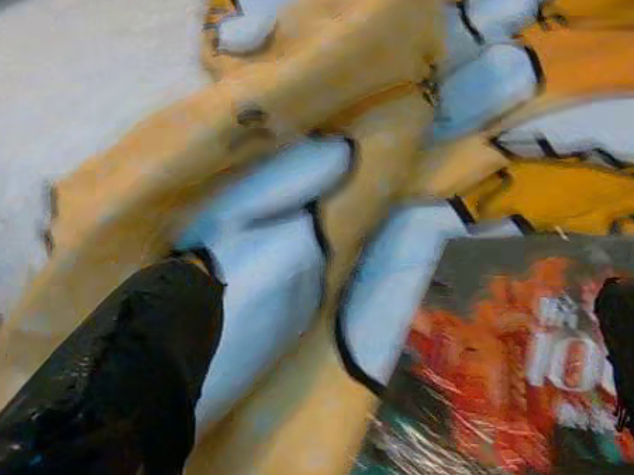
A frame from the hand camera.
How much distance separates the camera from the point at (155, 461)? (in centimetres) Around 7.5 cm.
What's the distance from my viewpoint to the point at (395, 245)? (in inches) I'd say 10.7 in.
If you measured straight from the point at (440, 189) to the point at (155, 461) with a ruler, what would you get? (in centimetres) That's roughly 23.9 cm.
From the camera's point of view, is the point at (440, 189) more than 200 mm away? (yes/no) yes
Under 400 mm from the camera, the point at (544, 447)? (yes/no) yes
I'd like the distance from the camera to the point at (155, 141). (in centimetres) It's about 26.3 cm away.
